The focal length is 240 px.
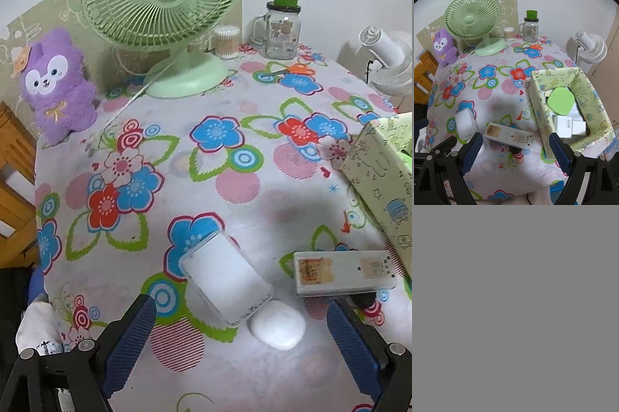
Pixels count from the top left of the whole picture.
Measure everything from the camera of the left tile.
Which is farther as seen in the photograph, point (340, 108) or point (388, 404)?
point (340, 108)

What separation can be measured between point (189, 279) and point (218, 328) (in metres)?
0.059

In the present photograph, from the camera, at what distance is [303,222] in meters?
0.256

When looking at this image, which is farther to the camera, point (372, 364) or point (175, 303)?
point (175, 303)

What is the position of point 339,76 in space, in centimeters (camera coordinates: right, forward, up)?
(28.5, 41.0, 30.7)

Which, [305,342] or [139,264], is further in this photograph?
[139,264]

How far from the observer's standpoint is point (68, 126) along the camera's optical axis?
38.2cm

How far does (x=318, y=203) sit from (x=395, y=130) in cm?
14.8

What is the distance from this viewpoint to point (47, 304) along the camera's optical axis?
253 mm

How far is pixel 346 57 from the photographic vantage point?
2.235ft

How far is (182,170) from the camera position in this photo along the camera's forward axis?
0.315m

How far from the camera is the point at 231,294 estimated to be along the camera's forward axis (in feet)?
0.663

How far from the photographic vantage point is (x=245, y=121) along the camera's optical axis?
0.347 meters

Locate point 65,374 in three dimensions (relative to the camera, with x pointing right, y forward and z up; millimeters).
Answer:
(-51, 54, -54)

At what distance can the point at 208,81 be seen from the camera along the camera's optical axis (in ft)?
1.317

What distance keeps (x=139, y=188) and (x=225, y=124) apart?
16.2cm

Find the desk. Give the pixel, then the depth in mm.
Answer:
(238,196), 284 mm

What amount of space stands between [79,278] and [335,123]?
1.462 feet
